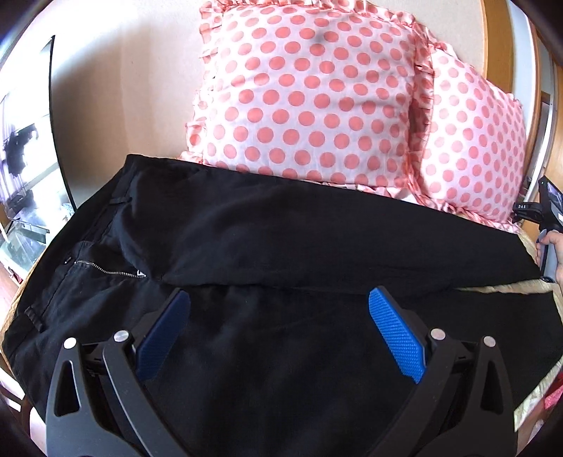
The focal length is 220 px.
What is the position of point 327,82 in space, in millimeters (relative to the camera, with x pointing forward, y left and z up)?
(313, -81, 261)

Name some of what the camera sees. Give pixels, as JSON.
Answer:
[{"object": "dark screen", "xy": [15, 154]}]

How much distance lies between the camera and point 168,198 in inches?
11.98

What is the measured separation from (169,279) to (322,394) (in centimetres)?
17.4

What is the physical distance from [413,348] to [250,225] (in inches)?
8.58

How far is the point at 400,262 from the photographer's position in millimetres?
210

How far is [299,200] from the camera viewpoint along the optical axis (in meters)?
0.32

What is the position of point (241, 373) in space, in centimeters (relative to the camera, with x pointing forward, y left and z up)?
(13.5, 3.0, -10.8)

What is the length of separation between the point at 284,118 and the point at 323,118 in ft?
0.23

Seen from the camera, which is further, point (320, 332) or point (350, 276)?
point (350, 276)

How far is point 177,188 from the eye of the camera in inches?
13.05

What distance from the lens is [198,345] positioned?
0.15 meters

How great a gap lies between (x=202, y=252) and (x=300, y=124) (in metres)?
0.27

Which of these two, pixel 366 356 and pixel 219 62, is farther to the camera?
pixel 219 62

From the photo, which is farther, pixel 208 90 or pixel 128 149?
pixel 128 149

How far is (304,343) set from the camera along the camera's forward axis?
16.1 centimetres

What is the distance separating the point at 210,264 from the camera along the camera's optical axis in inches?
7.91

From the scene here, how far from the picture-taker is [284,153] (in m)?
0.37
